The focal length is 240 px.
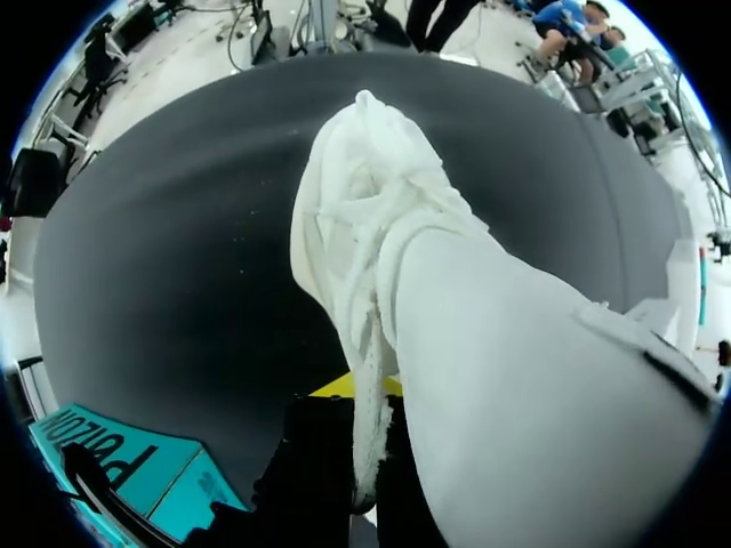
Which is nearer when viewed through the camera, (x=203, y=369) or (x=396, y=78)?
(x=203, y=369)

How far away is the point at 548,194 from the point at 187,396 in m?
0.413

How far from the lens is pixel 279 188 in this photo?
16.7cm

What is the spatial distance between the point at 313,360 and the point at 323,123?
0.192 metres

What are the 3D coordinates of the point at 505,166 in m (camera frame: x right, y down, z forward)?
(0.134, -0.112, 0.188)

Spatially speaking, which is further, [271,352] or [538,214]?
[538,214]

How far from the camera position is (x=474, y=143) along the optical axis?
18.5 cm

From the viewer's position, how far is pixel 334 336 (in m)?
0.169

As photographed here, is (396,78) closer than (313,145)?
No

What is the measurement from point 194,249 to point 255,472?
214 mm

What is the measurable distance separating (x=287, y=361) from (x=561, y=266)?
0.276 m

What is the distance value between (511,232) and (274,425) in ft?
0.867

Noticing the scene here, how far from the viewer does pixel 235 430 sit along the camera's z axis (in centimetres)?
16.0

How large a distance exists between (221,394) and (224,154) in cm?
20.5

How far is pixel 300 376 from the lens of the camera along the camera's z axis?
0.167 m

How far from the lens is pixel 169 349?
6.08 inches

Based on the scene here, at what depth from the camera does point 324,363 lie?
0.169 m

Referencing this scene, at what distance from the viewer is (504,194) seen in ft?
0.613

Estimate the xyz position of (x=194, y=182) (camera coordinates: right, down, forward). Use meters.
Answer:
(-0.151, -0.087, 0.159)

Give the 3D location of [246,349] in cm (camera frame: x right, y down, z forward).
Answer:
(-9.3, 5.3, 16.3)

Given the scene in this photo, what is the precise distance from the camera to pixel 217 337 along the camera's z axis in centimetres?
16.0
